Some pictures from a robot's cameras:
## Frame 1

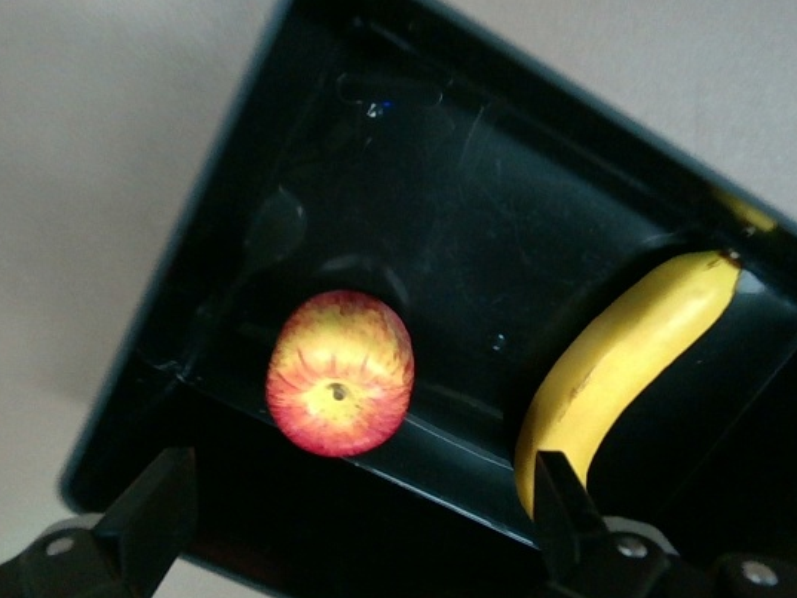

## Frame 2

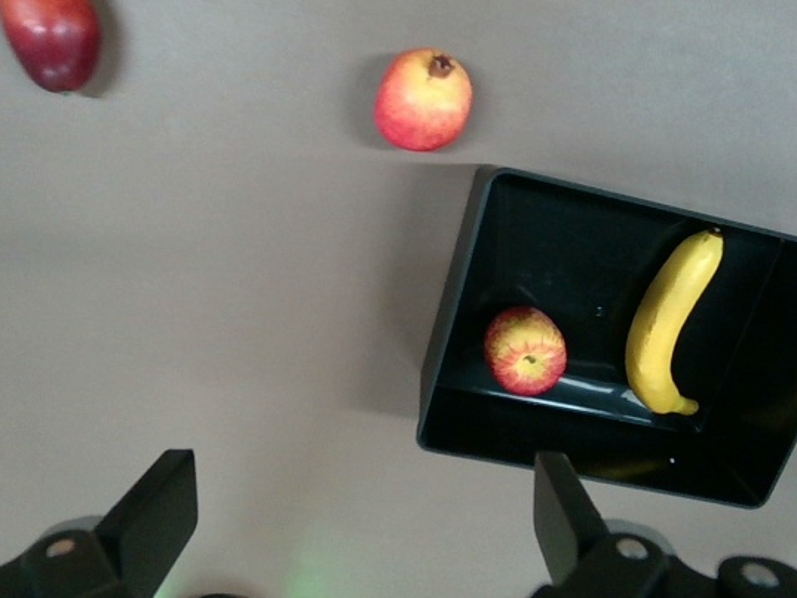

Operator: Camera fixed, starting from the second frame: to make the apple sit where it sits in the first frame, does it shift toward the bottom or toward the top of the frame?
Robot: toward the bottom
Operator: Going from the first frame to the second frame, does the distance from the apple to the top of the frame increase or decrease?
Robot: decrease
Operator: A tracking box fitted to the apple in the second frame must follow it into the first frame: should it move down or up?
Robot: down
